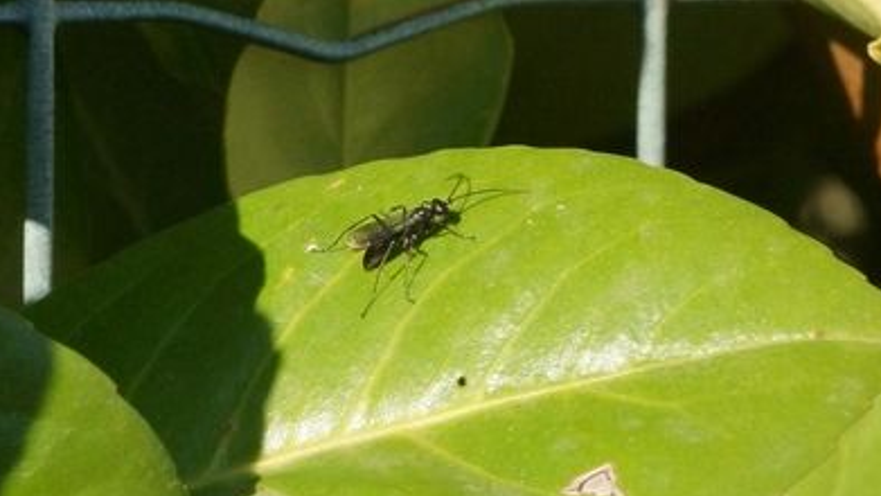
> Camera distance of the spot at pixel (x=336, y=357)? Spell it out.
thirty-one centimetres
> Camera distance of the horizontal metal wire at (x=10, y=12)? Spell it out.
thirty-two centimetres
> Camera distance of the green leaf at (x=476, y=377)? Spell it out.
thirty-one centimetres
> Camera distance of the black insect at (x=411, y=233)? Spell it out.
thirty-one centimetres
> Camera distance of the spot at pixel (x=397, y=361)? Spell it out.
thirty-one centimetres
